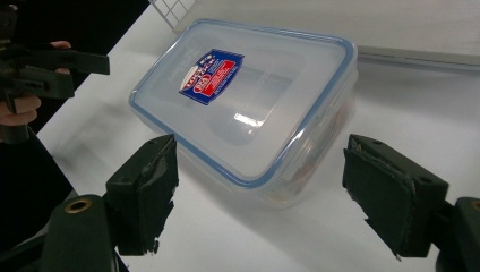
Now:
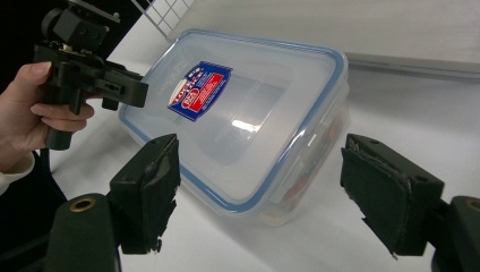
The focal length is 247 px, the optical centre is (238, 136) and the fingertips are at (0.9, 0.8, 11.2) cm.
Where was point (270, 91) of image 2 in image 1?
[281, 77]
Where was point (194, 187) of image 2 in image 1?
[205, 166]
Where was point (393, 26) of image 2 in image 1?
[399, 20]
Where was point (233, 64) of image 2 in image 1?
[245, 51]
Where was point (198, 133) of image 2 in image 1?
[210, 116]
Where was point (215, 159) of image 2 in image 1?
[227, 140]
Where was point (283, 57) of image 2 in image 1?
[294, 45]
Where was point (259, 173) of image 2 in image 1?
[270, 153]
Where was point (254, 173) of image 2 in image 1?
[265, 153]
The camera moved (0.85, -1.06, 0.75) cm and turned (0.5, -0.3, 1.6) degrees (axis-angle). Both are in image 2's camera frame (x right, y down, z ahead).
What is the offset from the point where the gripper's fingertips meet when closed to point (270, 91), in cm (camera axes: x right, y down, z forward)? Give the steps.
In image 1: (281, 77)
Lens distortion: small
Corrected for the turn = (281, 77) rotated by (-0.5, 0.3, -1.6) degrees = (281, 78)
Shift in y = 78 - 91 = -13 px
Pixels from centre = 78 - 136 = -58 px
Depth = (focal length × move down - pixels from centre × move ahead) / shift = (247 × (-1.06) - (-58) × 0.75) / (-13) = (-261.82 - (-43.5)) / (-13) = -218.32 / (-13) = 16.8 cm
Right of the camera = (x - centre x) × depth / focal length = (270 - 238) × 16.8 / 247 = 2.2 cm
Down from the camera = (y - centre y) × depth / focal length = (91 - 136) × 16.8 / 247 = -3.1 cm
From the fingertips = (right, down, depth) - fingertips = (2.2, -3.1, 16.8) - (0.9, 0.8, 11.2) = (1.3, -3.9, 5.6) cm
Between the fingers? no
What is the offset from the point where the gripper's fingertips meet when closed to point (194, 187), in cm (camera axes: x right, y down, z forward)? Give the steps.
In image 1: (205, 166)
Lens distortion: small
Corrected for the turn = (205, 166) rotated by (-0.5, 0.3, -1.6) degrees = (207, 169)
Shift in y = 169 - 187 = -18 px
Pixels from centre = 169 - 136 = 33 px
Depth = (focal length × move down - pixels from centre × move ahead) / shift = (247 × (-1.06) - 33 × 0.75) / (-18) = (-261.82 - 24.75) / (-18) = -286.57 / (-18) = 15.9 cm
Right of the camera = (x - centre x) × depth / focal length = (194 - 238) × 15.9 / 247 = -2.8 cm
Down from the camera = (y - centre y) × depth / focal length = (187 - 136) × 15.9 / 247 = 3.3 cm
From the fingertips = (right, down, depth) - fingertips = (-2.8, 3.3, 15.9) - (0.9, 0.8, 11.2) = (-3.7, 2.5, 4.7) cm
Between the fingers? no
